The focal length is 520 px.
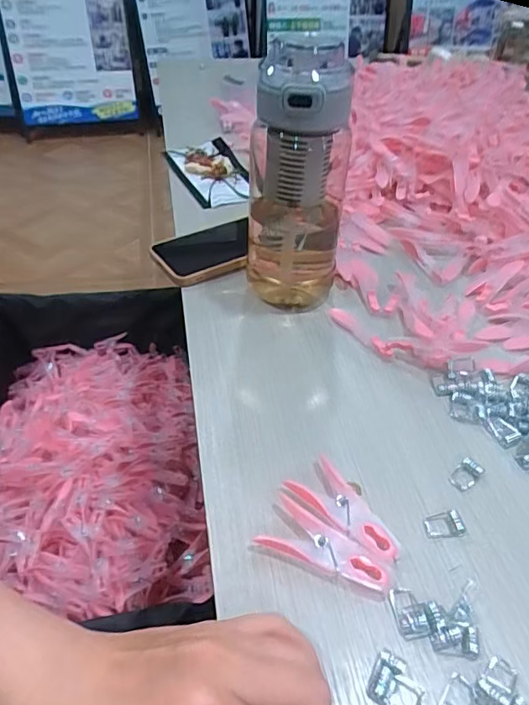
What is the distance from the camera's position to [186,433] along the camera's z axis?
2.901ft

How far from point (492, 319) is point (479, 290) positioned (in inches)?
1.61

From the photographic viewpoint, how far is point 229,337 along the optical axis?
45.9 centimetres

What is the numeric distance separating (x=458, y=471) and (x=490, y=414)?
61mm

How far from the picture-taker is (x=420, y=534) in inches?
12.62

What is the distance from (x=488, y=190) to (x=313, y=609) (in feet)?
1.511

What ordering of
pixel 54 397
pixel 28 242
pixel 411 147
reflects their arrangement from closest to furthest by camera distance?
pixel 411 147, pixel 54 397, pixel 28 242

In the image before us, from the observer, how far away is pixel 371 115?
2.315ft

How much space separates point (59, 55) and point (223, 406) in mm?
2527

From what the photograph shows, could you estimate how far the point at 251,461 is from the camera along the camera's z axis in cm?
36.7

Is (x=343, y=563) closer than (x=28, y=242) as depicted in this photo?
Yes

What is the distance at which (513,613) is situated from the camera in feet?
0.946

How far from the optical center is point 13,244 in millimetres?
1848

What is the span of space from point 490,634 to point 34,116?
2832mm

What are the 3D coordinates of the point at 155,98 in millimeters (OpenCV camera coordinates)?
(-502, -1173, 2412)

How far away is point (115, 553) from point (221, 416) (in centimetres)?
41.3

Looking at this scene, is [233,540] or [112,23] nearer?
[233,540]

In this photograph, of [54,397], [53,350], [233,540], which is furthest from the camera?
[53,350]

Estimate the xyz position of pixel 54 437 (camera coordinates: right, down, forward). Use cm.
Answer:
(-34.0, 13.8, 84.6)

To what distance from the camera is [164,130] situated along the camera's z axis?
259.6 cm

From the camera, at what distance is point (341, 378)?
1.383ft

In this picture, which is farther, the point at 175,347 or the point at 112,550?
the point at 175,347

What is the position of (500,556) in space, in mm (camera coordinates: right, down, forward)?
(140, 121, 313)
